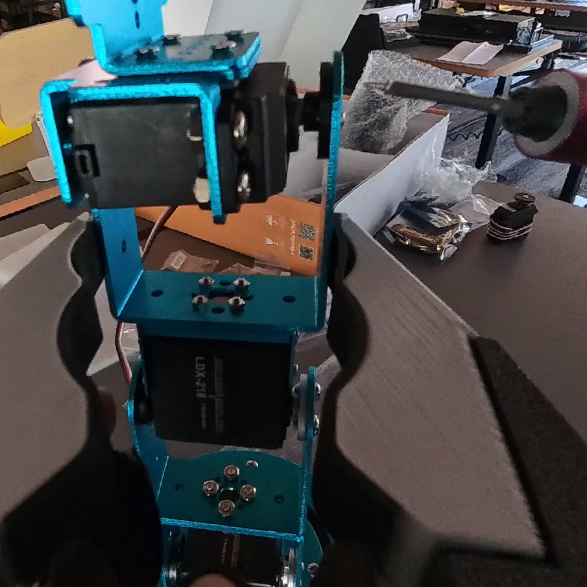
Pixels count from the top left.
**Question:** I'd like the distance from the camera to the surface at (307, 133). Measure in centimetres. Answer in a sentence.
**Answer:** By my estimate, the surface at (307, 133) is 67.5 centimetres from the camera.

**Question:** How far apart, point to point, are the surface at (244, 69) and the blue bracket-and-servo assembly near (177, 144)? Measure in centimetres. Answer in a sentence.
**Answer:** Measured in 3D, the distance from the surface at (244, 69) to the blue bracket-and-servo assembly near (177, 144) is 1.8 centimetres.

**Question:** Quick sanity check: the blue bracket-and-servo assembly near (177, 144) more than 5 centimetres out from the camera?
**Answer:** yes

**Question:** Distance of the surface at (522, 266) from the lens? Measure in centimetres. Answer in a sentence.
**Answer:** The depth at the surface at (522, 266) is 58.6 centimetres.

**Question:** how far is the surface at (231, 240) from the surface at (516, 402) in real life
Measure in centimetres. Answer in a sentence.
**Answer:** Going straight from the surface at (516, 402) to the surface at (231, 240) covers 51.2 centimetres.

